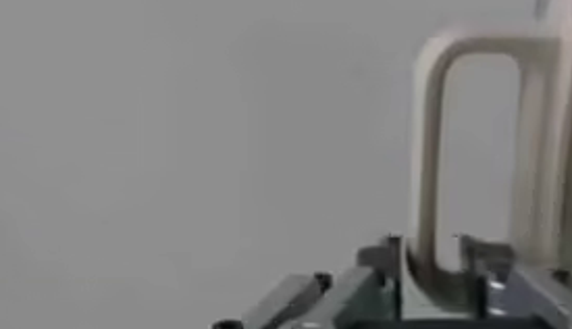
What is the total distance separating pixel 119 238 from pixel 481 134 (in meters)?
0.322

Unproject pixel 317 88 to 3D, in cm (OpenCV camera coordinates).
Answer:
(2.7, -6.1, 55.2)

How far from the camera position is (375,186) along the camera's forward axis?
579 millimetres

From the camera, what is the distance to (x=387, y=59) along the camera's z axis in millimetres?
539

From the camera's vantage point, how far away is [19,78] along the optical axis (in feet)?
1.915

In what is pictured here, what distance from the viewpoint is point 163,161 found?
1.951ft

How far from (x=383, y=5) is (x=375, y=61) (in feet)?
0.149

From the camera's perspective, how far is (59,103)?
588 mm

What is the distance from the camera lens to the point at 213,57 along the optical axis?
0.549m

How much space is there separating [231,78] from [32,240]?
0.764 ft

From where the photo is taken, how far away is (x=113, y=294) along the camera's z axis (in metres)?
0.647

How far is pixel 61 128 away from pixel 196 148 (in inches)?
4.40

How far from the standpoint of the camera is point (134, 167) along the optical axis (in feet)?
1.969

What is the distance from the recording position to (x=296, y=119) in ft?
1.851

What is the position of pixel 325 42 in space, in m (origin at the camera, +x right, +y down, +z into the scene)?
(0.032, -0.096, 0.536)

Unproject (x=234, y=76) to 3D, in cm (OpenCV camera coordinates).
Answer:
(-3.9, -7.1, 55.3)
